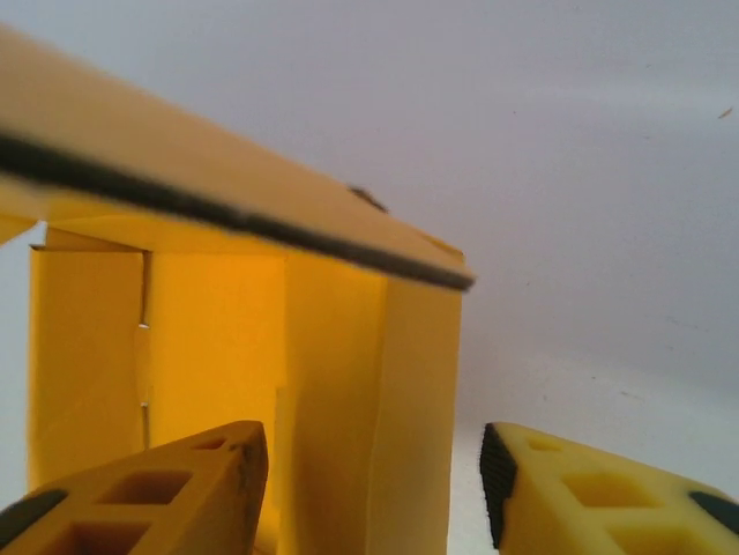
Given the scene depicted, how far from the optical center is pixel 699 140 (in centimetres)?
17.9

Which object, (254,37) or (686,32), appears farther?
(254,37)

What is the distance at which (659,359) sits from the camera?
6.61 inches

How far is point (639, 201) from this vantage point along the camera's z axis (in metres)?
0.183

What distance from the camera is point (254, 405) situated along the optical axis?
0.499 feet

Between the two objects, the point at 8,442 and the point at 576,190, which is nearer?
the point at 576,190

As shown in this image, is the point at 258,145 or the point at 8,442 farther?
the point at 8,442

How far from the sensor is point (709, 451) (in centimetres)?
15.6

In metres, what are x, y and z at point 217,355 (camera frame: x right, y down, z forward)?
(-0.057, 0.029, 0.167)

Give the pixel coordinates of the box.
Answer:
(346,370)

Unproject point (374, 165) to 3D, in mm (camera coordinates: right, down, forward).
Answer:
(1, -59, 242)

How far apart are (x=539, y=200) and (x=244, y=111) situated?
199 millimetres

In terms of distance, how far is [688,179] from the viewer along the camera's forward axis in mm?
178

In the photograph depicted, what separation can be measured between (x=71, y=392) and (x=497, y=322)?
0.573 ft

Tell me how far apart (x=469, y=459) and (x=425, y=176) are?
0.134m

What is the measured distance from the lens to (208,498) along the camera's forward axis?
2.55 inches

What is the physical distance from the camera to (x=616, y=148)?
0.629 ft

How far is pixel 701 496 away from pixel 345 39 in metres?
0.279
